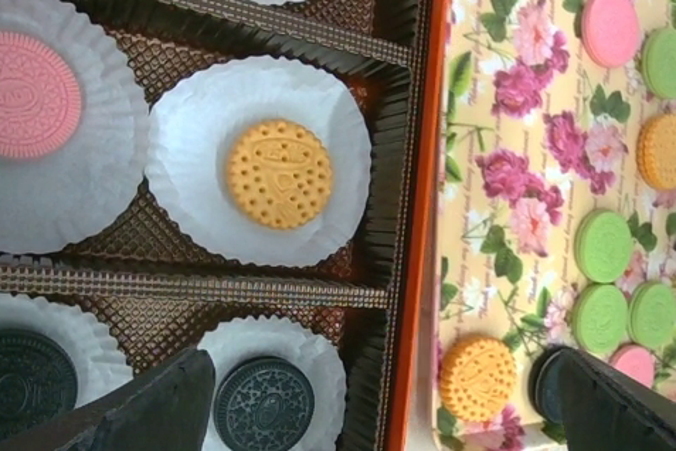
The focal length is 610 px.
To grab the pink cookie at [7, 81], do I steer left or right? left
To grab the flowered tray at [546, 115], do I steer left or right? right
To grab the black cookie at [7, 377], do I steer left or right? left
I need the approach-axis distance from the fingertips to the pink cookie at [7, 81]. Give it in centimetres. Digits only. 11.8
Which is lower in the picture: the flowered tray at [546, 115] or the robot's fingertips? the robot's fingertips
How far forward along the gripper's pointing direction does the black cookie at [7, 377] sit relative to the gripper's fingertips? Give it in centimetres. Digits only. 3.8
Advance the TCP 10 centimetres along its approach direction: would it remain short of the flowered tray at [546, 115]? yes
